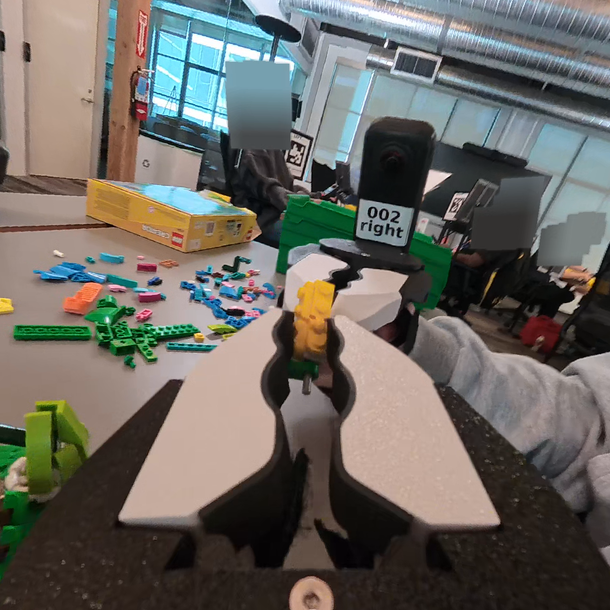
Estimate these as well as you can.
Q: What depth does the camera see the point at (168, 368) at? Round it.
A: 0.29 metres.
Q: Report the depth value at the point at (285, 0). Round it.
A: 5.04 metres.
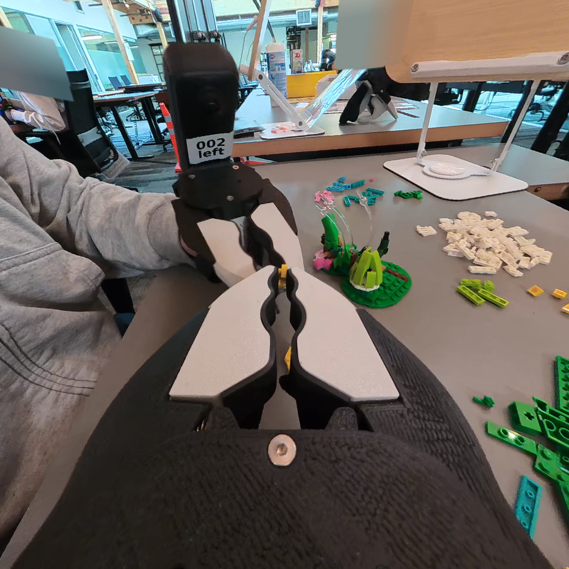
Q: What depth does the camera see the point at (131, 97) at? Round it.
A: 3.08 metres.
Q: Report the depth value at the point at (33, 150). Round it.
A: 0.28 metres.
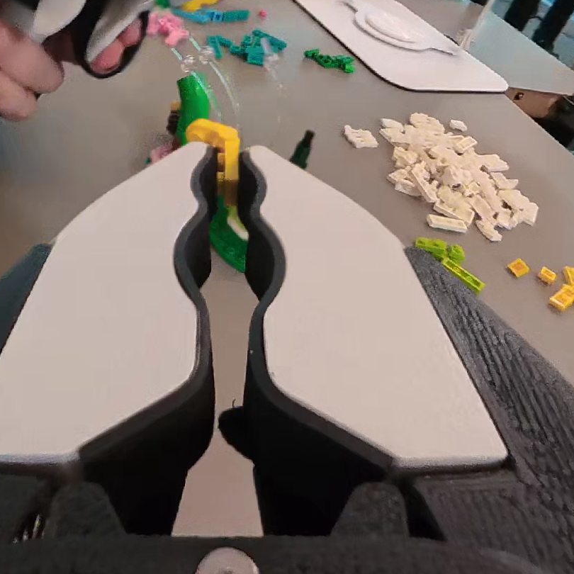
Q: What depth does the camera see the point at (357, 181) at? Round it.
A: 0.37 metres.
Q: Report the depth value at the point at (229, 340). Round it.
A: 0.25 metres.
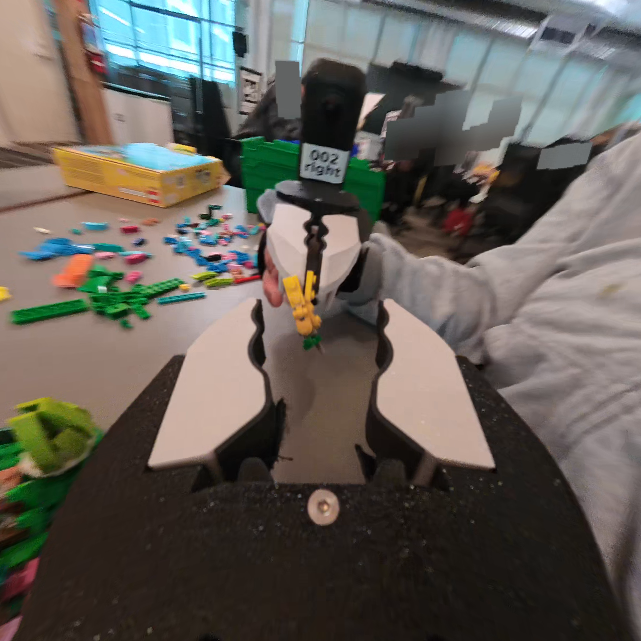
Q: What depth does the camera see the point at (508, 199) at? Round it.
A: 2.24 metres.
Q: Report the depth value at the point at (467, 229). Round it.
A: 3.42 metres.
